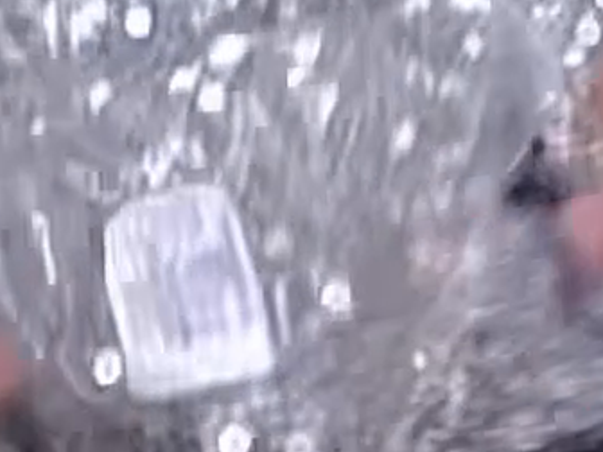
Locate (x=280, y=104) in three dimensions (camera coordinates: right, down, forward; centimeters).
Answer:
(-0.6, -3.6, 41.0)

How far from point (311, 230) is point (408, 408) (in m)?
0.059

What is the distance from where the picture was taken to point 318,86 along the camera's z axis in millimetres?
412

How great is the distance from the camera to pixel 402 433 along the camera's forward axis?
38.7cm

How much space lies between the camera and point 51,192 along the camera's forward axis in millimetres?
410

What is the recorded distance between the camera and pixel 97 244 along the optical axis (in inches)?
15.97

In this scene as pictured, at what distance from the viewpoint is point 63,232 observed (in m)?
0.405

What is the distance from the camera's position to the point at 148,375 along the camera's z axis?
386 millimetres

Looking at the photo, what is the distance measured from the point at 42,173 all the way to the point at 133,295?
0.158ft

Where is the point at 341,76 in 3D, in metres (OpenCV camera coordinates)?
(0.012, -0.044, 0.413)

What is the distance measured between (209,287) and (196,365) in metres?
0.023

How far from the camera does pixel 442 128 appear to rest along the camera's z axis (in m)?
0.408

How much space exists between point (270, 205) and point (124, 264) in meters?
0.046

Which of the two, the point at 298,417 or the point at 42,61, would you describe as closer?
the point at 298,417

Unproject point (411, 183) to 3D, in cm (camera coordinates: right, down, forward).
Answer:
(3.3, -1.2, 40.8)

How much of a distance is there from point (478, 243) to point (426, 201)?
0.020 meters

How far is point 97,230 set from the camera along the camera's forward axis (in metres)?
0.407

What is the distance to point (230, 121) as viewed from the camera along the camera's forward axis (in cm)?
40.9
